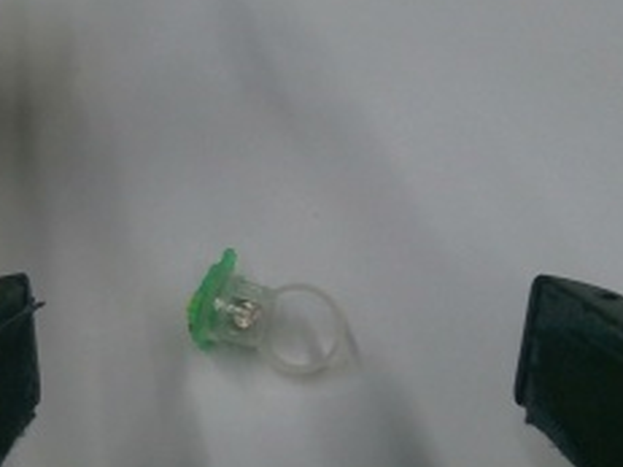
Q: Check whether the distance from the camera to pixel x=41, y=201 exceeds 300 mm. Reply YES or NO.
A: NO
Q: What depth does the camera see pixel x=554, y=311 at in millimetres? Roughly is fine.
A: About 91 mm
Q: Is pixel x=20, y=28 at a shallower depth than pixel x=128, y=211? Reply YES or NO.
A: NO
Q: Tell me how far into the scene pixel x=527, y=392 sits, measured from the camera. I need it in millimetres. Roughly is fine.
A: About 96 mm
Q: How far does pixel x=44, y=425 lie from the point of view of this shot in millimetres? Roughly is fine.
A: About 120 mm
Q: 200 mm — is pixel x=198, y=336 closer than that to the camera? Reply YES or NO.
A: YES
